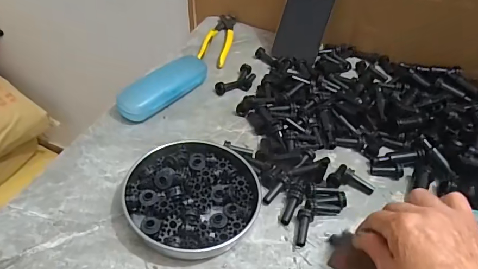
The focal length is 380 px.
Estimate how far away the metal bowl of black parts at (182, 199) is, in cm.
39.8
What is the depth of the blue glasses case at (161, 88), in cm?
52.1
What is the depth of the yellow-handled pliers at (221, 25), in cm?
65.1
